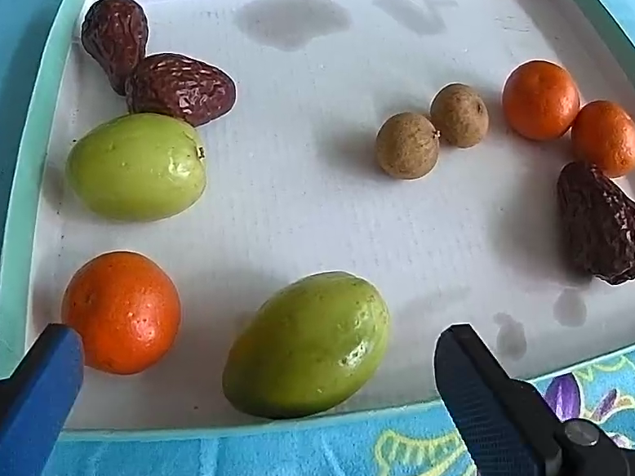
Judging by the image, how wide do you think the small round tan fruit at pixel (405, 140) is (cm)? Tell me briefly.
Something like 2.4 cm.
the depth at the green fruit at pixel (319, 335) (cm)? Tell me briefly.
It's 12.9 cm away.
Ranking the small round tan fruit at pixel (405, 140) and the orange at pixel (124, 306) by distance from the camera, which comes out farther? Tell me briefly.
The small round tan fruit lies farther out.
